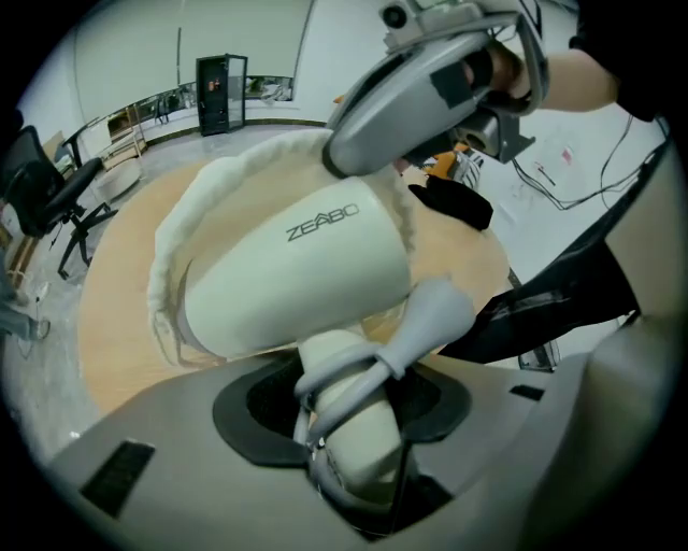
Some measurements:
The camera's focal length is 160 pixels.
**Question:** What distance is the point at (410, 178) from the camera at? Roughly is fine.
**Answer:** Approximately 17 in.

**Question:** How far off is the point at (462, 231) from whoever took this picture? Roughly is fine.
**Answer:** I'd say 14 in.

**Question:** Range to the point at (419, 185)? Roughly is fine.
**Answer:** I'd say 16 in.

**Question:** how far away is the point at (410, 178) from the point at (462, 231)
Roughly is fine.
**Answer:** They're about 9 in apart.

